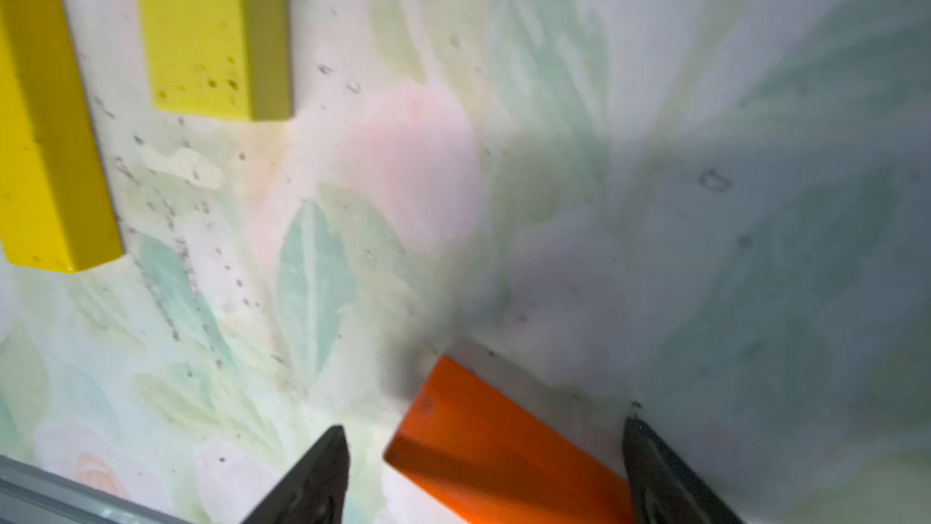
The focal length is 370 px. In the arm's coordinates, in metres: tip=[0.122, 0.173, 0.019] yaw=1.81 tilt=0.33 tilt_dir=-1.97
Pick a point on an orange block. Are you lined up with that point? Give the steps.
Orange block: at (513, 478)
Where the gripper would land: (475, 434)
Offset right in the picture ≈ 0.011 m
Offset up in the picture ≈ -0.007 m
Picture right, in the arm's axes = (cos(yaw), sin(yaw)) = (cos(1.81), sin(1.81)) = (-0.237, 0.972)
Picture up, in the arm's axes = (-sin(yaw), cos(yaw)) = (-0.972, -0.237)
Move = offset right × picture right + offset up × picture up = 0.011 × (-0.237, 0.972) + (-0.007) × (-0.972, -0.237) = (0.004, 0.012) m
New position = tip + move = (0.122, 0.173) + (0.004, 0.012) = (0.126, 0.185) m
Length of the move = √(0.004² + 0.012²) = 0.013 m
Lined up (within 0.02 m)? 0.013 < 0.02, so yes
